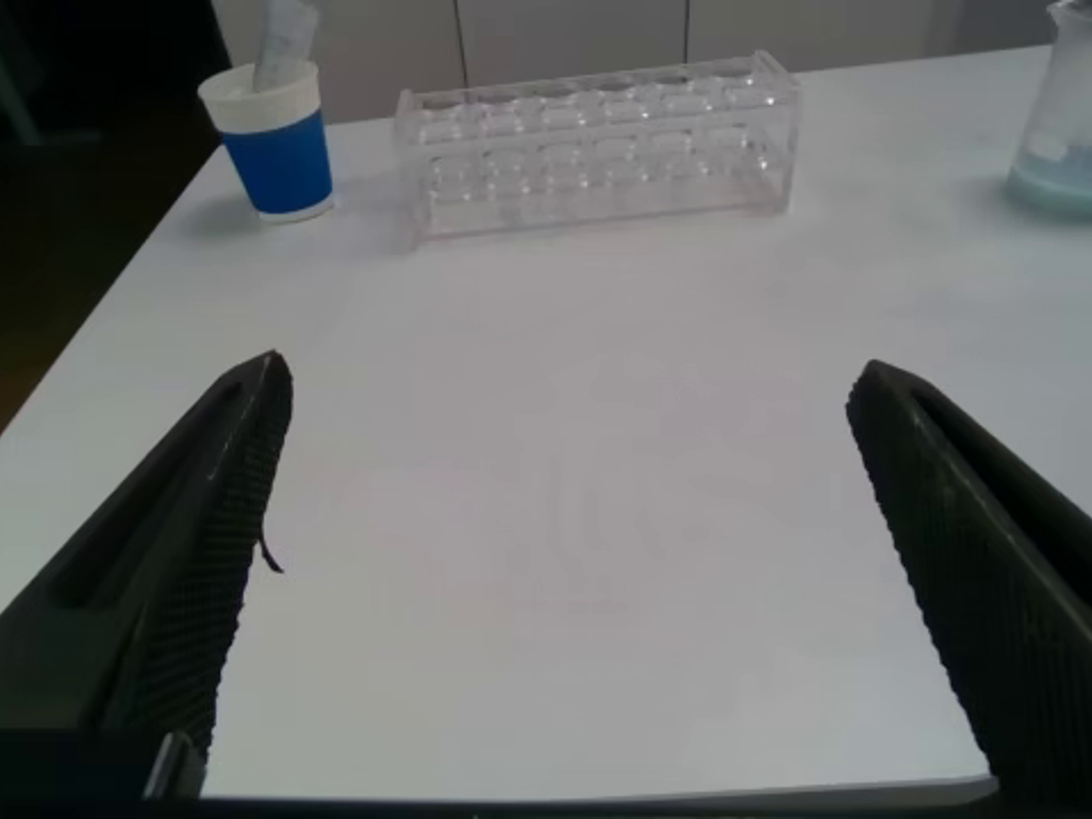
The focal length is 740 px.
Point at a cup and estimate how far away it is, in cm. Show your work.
Position in the image: (269, 121)
Opposite edges: (259, 91), (276, 221)
Size in pixels = sqrt((276 - 259)**2 + (221 - 91)**2) = 131 px
Real size ~ 8.8 cm
Depth = focal length * real size / size in pixels = 740 * 8.8 / 131 = 49.7 cm
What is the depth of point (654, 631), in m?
0.251
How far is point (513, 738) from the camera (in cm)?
22.9
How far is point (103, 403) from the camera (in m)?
0.383
